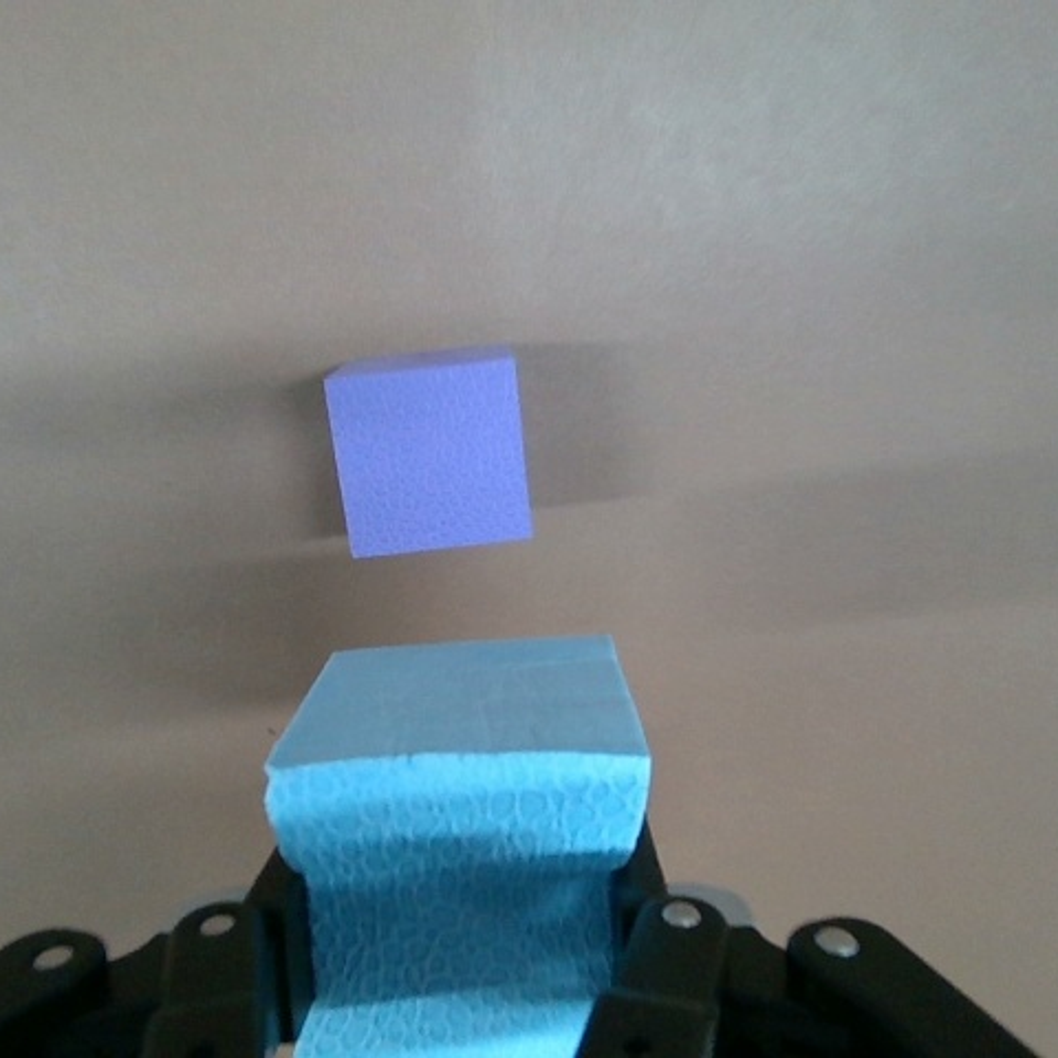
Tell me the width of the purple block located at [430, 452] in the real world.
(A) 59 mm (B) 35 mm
A

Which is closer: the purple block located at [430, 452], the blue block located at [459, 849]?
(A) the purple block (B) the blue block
B

